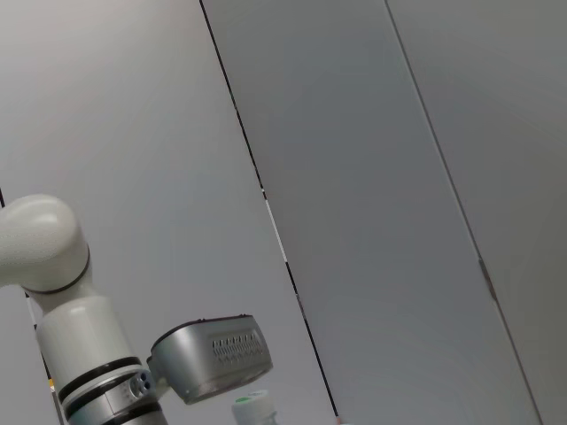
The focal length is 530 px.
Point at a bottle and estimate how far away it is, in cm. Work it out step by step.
Location: (254, 409)
Endpoints: (232, 407), (274, 407)
Span in the image = 274 - 232 = 42 px
Real span ≈ 3.3 cm
Depth = focal length × real span / span in the image = 530 × 3.3 / 42 = 41.6 cm
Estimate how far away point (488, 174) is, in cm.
57.4
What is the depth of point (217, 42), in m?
0.97
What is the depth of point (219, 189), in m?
0.94
